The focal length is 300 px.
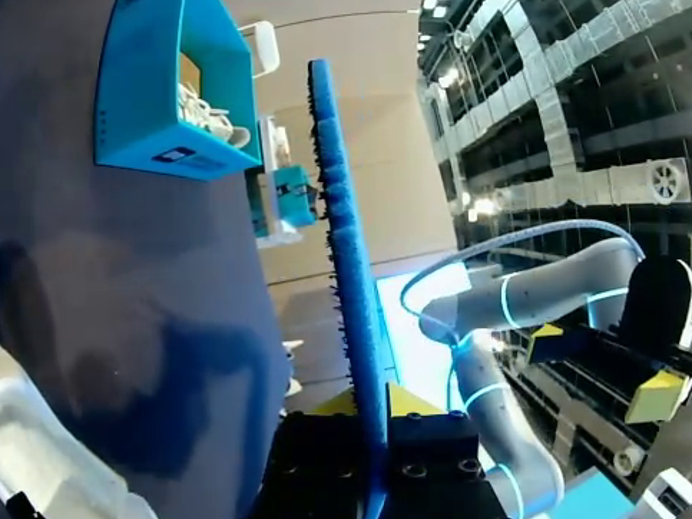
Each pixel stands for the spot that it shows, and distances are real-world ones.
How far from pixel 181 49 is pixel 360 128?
2.146m

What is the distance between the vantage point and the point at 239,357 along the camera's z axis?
2.106ft

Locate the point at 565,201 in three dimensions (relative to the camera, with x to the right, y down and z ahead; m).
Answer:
(3.269, -0.913, 3.646)

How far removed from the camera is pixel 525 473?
314mm

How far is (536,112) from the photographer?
12.869 ft

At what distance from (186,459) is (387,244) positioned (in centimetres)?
212.9

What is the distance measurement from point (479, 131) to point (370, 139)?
160.80 inches

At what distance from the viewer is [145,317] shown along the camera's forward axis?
1.150 ft

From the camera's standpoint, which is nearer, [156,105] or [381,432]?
[381,432]

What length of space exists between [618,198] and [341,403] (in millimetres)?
4300

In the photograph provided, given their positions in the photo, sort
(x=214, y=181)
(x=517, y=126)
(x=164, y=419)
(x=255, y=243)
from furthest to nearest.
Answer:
(x=517, y=126), (x=255, y=243), (x=214, y=181), (x=164, y=419)

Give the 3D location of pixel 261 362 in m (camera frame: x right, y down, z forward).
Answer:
(-0.235, 0.275, 0.771)

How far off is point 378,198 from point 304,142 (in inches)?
31.80

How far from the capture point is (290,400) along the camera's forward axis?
7.149ft

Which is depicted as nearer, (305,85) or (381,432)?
(381,432)

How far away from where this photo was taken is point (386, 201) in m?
2.375

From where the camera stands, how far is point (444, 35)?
508.4cm

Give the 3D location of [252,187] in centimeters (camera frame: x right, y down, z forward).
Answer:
(-57.3, -43.8, 175.5)

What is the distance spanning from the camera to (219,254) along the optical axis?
65.9 cm

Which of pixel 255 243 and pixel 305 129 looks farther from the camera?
pixel 305 129

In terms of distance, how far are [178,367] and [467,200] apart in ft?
22.413

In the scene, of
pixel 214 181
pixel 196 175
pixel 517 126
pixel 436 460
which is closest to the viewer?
pixel 436 460

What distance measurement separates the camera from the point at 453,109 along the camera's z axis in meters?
6.045
